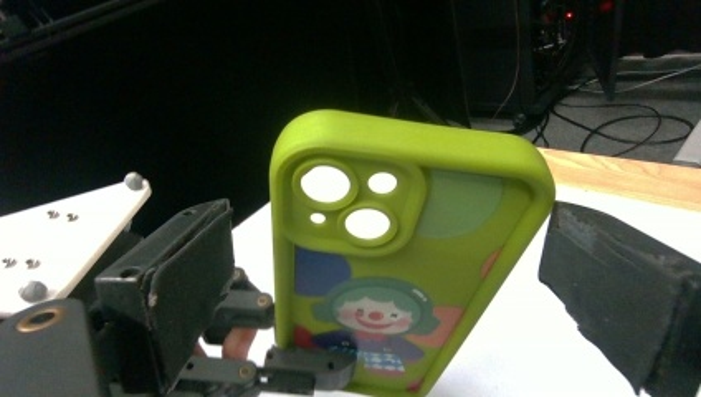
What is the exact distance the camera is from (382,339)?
14.7 cm

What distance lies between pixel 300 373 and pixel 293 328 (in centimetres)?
2.0

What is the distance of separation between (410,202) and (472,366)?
0.24 metres

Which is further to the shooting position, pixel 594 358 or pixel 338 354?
pixel 594 358

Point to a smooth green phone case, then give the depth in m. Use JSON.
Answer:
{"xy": [405, 255], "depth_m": 0.113}

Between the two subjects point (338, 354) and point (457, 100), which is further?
point (457, 100)

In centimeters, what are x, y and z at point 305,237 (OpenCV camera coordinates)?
(-1.4, 1.2, 11.2)

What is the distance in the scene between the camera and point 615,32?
127.2 cm

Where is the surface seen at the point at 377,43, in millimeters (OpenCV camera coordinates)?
(116, -640, 1494)

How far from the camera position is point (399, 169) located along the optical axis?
9.1 cm

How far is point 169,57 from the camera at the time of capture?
3.072ft

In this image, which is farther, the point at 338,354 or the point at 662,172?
the point at 662,172

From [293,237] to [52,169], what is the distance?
37.37 inches

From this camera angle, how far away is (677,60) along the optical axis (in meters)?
1.68

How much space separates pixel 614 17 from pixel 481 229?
160.9 cm

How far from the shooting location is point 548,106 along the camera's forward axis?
1651 mm

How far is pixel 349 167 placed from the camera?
9.3cm

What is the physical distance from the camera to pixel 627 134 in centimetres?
141.3
